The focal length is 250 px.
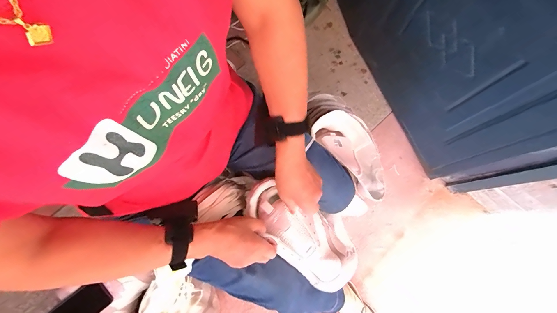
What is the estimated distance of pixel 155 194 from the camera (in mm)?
337

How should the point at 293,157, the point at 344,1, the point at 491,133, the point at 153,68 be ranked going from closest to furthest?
1. the point at 153,68
2. the point at 293,157
3. the point at 491,133
4. the point at 344,1

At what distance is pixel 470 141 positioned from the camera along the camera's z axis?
2.453ft

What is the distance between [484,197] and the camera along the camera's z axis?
0.858m

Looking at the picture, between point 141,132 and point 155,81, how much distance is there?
0.162 ft

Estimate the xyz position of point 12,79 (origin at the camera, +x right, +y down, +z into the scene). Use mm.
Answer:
(-146, -43, 137)

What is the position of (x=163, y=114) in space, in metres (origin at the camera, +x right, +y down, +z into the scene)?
(-0.107, -0.039, 0.232)

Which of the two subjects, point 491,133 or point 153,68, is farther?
point 491,133

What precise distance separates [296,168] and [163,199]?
0.200 meters

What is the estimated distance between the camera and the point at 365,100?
96.9 centimetres

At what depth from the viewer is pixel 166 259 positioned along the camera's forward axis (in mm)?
321

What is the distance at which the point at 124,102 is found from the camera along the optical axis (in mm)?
189

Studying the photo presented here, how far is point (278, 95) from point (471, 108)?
2.203 feet

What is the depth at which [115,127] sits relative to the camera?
0.634ft

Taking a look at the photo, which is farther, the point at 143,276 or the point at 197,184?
the point at 143,276

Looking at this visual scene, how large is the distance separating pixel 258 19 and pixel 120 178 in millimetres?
224

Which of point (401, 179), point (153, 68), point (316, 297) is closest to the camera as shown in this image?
point (153, 68)

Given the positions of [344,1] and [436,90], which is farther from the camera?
[344,1]

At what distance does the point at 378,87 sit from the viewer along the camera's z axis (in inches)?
38.36

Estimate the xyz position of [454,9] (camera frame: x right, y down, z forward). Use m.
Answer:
(0.441, -0.367, 0.621)

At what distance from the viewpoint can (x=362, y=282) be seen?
2.692ft

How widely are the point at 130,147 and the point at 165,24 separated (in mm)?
104

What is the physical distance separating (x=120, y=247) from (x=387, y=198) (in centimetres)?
82.6
